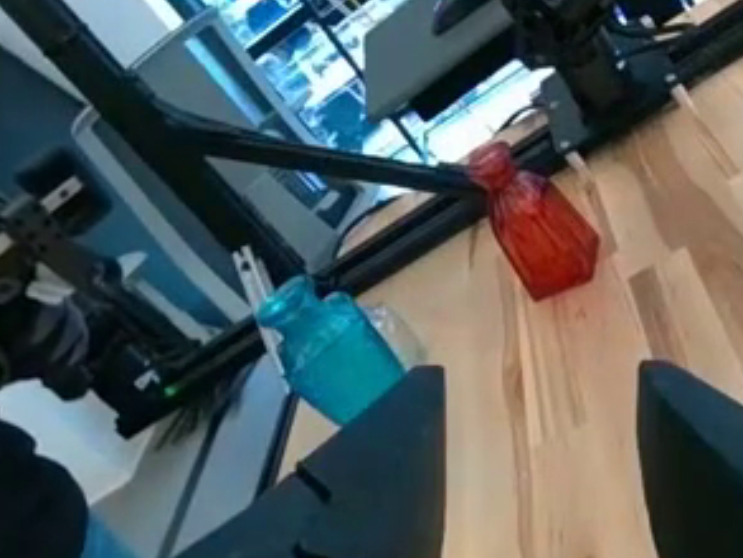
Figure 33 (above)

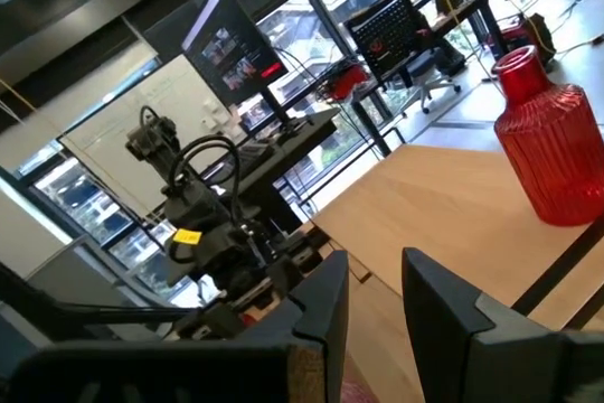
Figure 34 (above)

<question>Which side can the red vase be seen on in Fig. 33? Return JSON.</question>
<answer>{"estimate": "right"}</answer>
